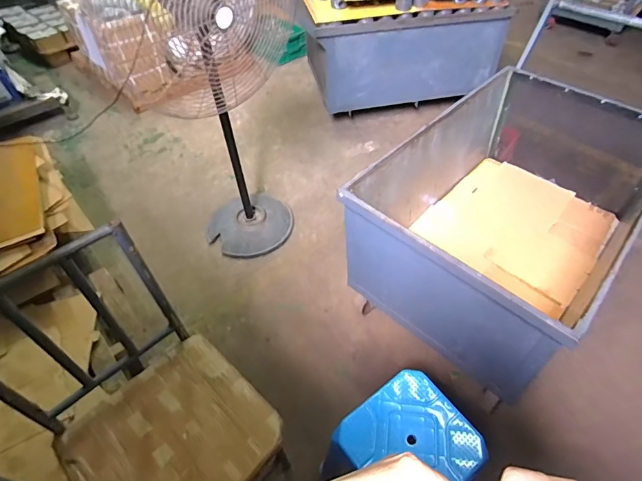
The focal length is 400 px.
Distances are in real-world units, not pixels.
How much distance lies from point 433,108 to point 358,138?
52.2cm

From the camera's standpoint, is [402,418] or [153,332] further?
[153,332]

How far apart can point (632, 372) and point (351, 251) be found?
3.832 feet

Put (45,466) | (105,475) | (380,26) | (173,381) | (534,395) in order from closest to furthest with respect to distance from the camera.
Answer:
(105,475) → (173,381) → (45,466) → (534,395) → (380,26)

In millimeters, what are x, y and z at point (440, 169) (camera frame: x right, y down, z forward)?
(485, -289, 1571)

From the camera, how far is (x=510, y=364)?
106.2cm

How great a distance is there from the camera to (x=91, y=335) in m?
1.49

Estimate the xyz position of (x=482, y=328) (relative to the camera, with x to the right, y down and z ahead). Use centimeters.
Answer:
(45.6, 24.6, 107.9)

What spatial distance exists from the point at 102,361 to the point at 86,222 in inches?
24.68

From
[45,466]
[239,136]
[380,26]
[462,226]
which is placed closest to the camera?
[45,466]

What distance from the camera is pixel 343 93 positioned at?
2.21 m

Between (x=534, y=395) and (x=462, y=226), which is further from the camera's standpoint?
(x=462, y=226)

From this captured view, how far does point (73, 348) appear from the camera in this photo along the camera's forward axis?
1.44 m

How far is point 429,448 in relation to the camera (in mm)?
899

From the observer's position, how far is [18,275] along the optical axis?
0.74 m

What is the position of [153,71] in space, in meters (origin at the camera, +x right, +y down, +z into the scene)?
(-1.007, -1.031, 2.541)

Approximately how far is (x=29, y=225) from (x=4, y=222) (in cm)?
8.9

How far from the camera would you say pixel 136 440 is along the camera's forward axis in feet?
3.08

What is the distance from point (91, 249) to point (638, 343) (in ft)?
7.64

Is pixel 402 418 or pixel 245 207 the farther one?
pixel 245 207

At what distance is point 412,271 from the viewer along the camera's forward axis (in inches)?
45.48

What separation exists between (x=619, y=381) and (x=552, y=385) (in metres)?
0.24

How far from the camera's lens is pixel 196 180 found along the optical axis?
2281 millimetres
